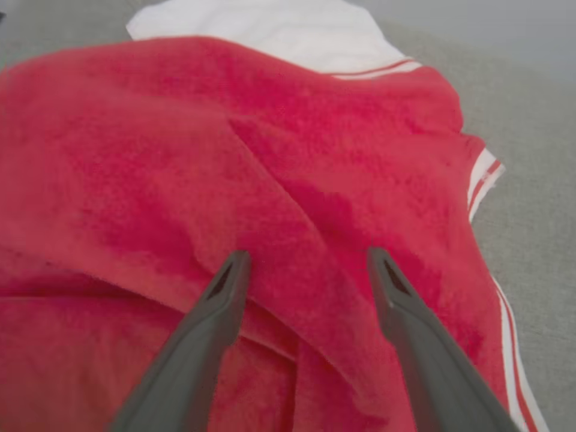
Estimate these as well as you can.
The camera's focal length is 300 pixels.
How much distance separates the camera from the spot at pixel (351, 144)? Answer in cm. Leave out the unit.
16.2
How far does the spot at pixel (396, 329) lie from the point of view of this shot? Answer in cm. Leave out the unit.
7.5
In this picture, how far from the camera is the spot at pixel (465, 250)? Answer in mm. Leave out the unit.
143
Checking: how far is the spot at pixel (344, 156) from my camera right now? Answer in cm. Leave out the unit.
15.9
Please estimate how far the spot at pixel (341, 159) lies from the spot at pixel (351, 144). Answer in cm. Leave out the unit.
1.2
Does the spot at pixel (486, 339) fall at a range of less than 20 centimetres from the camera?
Yes.
